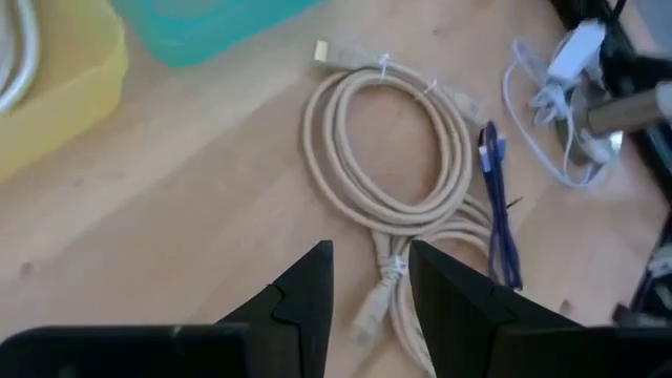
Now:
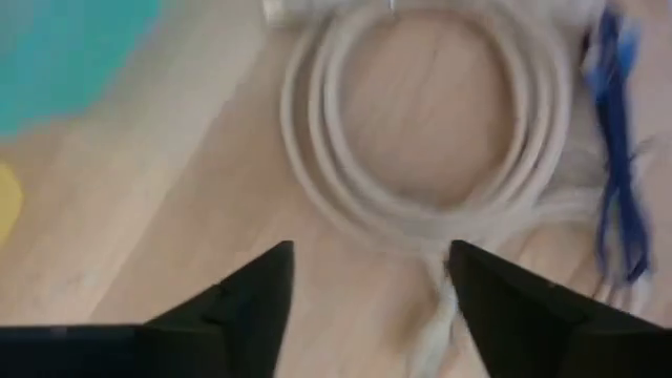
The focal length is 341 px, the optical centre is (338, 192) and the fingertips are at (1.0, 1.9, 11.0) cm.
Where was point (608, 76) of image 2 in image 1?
[492, 158]
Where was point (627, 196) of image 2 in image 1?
[504, 233]
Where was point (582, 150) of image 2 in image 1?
[471, 202]
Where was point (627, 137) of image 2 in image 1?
[504, 197]
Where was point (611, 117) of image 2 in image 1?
[495, 183]
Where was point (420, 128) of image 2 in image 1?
[386, 152]
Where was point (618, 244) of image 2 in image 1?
[502, 268]
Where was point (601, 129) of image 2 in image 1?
[487, 191]
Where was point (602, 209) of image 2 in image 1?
[490, 243]
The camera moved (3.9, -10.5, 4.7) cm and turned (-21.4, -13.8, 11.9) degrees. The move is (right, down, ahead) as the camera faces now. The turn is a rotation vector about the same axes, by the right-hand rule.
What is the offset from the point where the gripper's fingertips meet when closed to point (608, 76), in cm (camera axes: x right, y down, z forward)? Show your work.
Match in image 1: (492, 158)
Lens distortion: small
With the camera's turn undone = (492, 158) rotated by (21.4, 13.8, -11.9) degrees = (611, -56)
Shift in y = -56 - 76 = -132 px
Pixels from centre = -56 - 192 = -248 px
Depth = (focal length * move down - pixels from centre * move ahead) / shift = (341 * (-10.5) - (-248) * 4.7) / (-132) = (-3580.5 - (-1165.6)) / (-132) = -2414.9 / (-132) = 18.3 cm
Right of the camera: about 14.7 cm
Down from the camera: about -6.3 cm
Offset = (right, down, depth) - fingertips = (14.7, -6.3, 18.3) - (1.0, 1.9, 11.0) = (13.7, -8.2, 7.3) cm
Is that point where the fingertips would close? no
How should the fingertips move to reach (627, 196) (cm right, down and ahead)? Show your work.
Match in image 1: (504, 233)
Lens distortion: small
With the camera's turn undone = (504, 233) rotated by (21.4, 13.8, -11.9) degrees = (626, 45)
Shift in y = 45 - 196 = -151 px
Pixels from centre = 45 - 192 = -147 px
Depth = (focal length * move down - pixels from centre * move ahead) / shift = (341 * (-10.5) - (-147) * 4.7) / (-151) = (-3580.5 - (-690.9)) / (-151) = -2889.6 / (-151) = 19.1 cm
Right of the camera: about 16.4 cm
Down from the camera: about 0.3 cm
Offset = (right, down, depth) - fingertips = (16.4, 0.3, 19.1) - (1.0, 1.9, 11.0) = (15.4, -1.6, 8.1) cm
Is that point where the fingertips would close? no
